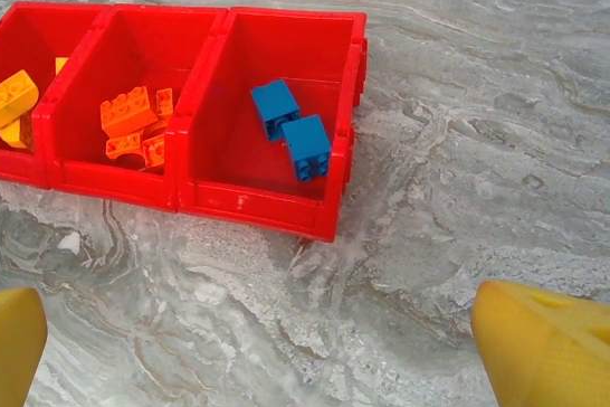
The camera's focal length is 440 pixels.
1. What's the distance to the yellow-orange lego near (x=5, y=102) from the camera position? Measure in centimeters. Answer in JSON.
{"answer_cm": 40.2}
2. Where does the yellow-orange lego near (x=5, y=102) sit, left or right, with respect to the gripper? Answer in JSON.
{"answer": "left"}
